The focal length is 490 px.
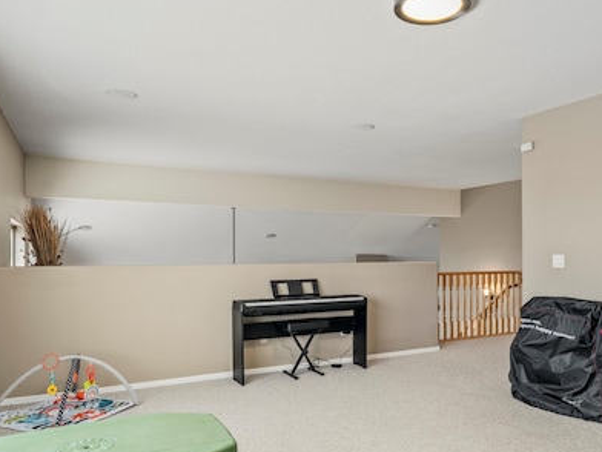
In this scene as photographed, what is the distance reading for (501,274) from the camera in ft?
22.9

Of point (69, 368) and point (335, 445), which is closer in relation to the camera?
point (335, 445)

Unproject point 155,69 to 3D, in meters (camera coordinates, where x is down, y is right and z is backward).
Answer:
(-1.02, -0.93, -3.42)

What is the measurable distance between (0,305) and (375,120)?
11.4 ft

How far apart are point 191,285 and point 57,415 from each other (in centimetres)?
158

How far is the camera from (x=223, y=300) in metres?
4.98

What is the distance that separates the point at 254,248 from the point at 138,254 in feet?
5.41

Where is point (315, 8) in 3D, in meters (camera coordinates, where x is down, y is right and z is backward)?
(-1.08, 0.08, -2.51)

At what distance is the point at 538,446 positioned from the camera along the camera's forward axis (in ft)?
9.04

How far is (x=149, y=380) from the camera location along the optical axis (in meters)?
4.61

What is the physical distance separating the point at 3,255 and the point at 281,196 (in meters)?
3.52

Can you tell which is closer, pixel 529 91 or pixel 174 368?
pixel 529 91

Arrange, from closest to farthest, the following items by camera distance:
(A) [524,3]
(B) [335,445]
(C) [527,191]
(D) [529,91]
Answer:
(A) [524,3]
(B) [335,445]
(D) [529,91]
(C) [527,191]

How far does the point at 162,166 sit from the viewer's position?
6.56 m

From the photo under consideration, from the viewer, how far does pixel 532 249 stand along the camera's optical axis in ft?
13.4

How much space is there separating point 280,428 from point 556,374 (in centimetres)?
205

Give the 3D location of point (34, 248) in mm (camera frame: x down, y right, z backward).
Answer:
(207, -2294, -4605)

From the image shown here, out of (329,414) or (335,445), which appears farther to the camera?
(329,414)

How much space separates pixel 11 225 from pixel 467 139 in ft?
15.0

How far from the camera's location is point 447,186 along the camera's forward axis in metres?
8.01

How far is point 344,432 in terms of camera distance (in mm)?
3178

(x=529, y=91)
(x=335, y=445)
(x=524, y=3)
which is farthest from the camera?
(x=529, y=91)

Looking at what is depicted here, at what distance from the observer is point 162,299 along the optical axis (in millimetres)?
4764
